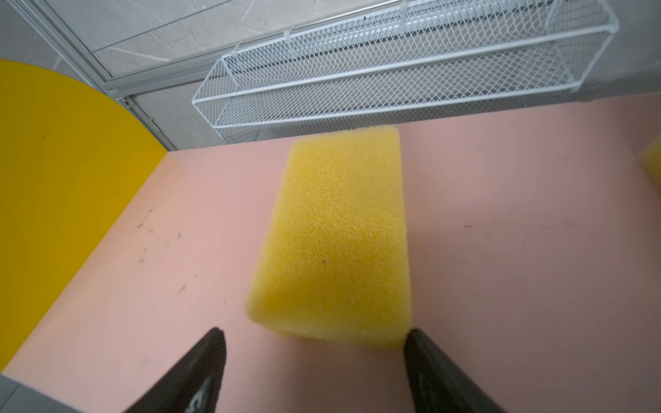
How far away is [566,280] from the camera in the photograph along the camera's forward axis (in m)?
0.10

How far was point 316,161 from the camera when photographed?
139 mm

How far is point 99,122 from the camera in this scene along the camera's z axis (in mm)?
198

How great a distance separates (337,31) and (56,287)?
1.246 ft

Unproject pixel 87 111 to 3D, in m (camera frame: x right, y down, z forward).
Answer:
(-0.190, -0.074, 0.191)

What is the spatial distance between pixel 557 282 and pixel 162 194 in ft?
0.90

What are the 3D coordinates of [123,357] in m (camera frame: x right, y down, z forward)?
(-0.112, 0.081, 0.133)

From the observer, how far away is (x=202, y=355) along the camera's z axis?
0.252 ft

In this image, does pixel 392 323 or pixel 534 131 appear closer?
pixel 392 323

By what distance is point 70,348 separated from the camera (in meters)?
0.15

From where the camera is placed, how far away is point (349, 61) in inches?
13.14

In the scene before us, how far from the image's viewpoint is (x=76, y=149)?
7.20 inches

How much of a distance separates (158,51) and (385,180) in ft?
1.72

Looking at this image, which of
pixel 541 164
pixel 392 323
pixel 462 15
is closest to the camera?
pixel 392 323

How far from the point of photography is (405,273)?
91 mm

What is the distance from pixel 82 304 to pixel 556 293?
0.28 m

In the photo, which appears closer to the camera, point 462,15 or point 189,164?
point 189,164

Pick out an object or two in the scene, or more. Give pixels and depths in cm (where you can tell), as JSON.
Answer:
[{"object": "white wire mesh basket", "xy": [393, 71]}, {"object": "thick yellow sponge", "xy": [336, 232], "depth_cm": 10.8}]
